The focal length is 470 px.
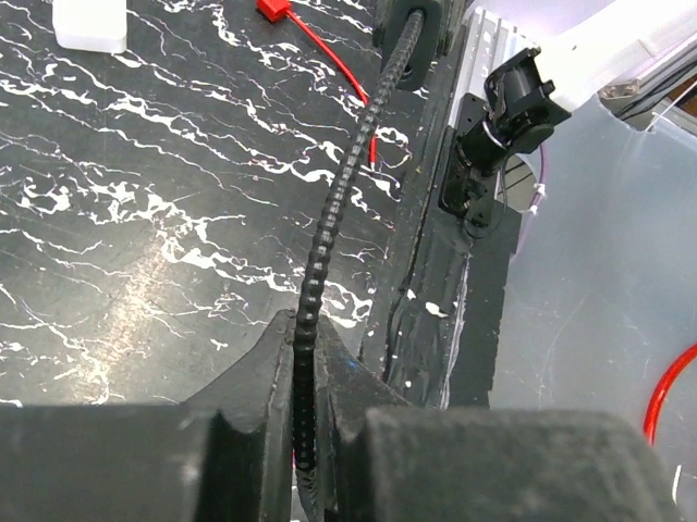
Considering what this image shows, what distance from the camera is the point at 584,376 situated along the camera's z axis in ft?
1.874

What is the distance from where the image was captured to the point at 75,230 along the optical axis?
0.407 meters

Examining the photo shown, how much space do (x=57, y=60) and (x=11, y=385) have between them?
32.8cm

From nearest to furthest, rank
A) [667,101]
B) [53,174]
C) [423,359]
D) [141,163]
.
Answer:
[53,174]
[141,163]
[423,359]
[667,101]

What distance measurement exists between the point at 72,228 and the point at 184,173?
120mm

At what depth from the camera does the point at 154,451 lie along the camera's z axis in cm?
3.0

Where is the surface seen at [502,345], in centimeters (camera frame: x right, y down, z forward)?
(17.2, 9.5, 54.2)

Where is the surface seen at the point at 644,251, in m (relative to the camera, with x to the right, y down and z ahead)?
(0.417, -0.013, 0.698)

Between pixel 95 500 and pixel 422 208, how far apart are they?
0.561 metres

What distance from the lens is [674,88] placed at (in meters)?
0.792

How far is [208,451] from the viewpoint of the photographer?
35 millimetres

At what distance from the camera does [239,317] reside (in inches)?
17.22

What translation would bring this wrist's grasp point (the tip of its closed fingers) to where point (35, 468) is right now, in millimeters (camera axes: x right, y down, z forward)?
(-6, -5, -119)

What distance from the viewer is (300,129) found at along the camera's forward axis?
21.42 inches

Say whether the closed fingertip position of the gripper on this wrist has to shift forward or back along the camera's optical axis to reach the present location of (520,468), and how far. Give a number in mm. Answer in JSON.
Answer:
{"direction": "back", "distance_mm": 117}

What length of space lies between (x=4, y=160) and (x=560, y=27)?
0.784m

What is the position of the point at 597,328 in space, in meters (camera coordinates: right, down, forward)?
(0.308, 0.085, 0.608)

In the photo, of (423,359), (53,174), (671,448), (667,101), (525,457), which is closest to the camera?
(525,457)

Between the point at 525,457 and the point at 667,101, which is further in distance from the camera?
the point at 667,101

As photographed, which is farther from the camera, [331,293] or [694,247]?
[694,247]

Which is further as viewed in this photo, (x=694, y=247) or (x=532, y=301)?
(x=694, y=247)

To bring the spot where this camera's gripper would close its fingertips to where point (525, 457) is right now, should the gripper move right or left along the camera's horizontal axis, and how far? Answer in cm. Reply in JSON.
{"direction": "right", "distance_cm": 2.7}

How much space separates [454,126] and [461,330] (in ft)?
0.926

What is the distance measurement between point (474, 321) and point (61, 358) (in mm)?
413

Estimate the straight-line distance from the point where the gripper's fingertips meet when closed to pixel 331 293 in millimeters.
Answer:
335

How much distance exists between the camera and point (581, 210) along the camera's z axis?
678 mm

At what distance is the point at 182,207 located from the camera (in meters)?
0.455
